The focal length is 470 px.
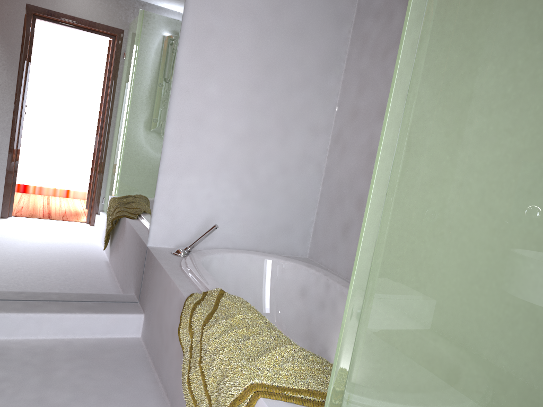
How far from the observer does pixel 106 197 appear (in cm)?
245

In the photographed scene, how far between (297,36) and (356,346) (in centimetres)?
219

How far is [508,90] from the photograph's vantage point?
75cm

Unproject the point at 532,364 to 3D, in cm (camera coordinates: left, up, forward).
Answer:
(-37, -23, 67)

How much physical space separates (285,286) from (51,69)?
65.5 inches

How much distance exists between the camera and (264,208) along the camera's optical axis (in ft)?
9.48

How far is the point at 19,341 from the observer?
2225 millimetres

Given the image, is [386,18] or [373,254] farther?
[386,18]

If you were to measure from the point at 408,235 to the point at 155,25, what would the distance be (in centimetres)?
198

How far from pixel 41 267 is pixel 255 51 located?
5.36 feet

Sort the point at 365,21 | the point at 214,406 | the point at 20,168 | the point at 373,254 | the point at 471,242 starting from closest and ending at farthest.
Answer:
the point at 471,242 < the point at 373,254 < the point at 214,406 < the point at 20,168 < the point at 365,21

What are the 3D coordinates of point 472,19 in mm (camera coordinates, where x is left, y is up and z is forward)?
(-356, 326, 834)

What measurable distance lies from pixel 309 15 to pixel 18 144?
174cm

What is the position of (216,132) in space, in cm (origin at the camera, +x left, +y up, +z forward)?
(31, 40, 267)

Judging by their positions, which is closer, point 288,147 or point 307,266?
point 307,266

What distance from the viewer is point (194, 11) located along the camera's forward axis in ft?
8.20

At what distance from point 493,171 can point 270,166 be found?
7.00 ft

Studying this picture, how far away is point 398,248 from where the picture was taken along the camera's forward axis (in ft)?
3.06

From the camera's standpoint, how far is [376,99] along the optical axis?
8.64ft

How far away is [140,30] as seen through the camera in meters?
2.38

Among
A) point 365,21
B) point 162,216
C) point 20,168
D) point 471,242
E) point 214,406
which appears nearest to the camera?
point 471,242

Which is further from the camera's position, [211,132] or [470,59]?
[211,132]

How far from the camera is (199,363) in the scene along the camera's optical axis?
5.08ft
